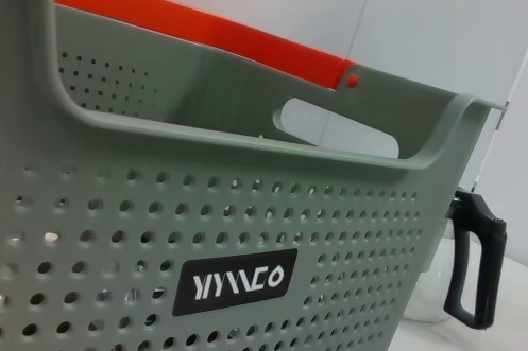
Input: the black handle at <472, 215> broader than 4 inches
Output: no
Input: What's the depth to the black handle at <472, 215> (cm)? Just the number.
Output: 53.0
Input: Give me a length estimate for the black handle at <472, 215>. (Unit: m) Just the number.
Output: 0.108
